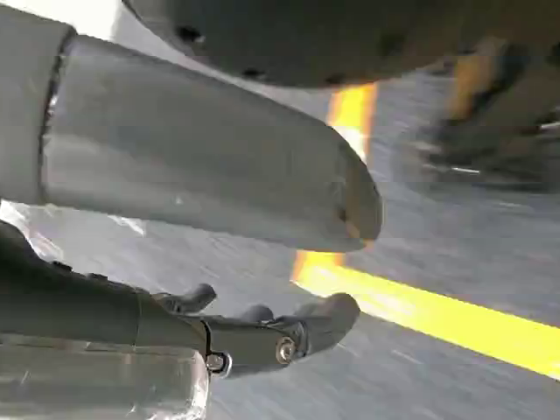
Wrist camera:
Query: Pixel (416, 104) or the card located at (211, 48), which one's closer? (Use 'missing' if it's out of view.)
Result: missing
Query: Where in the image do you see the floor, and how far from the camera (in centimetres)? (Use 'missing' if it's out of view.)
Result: (496, 262), 56.7 cm
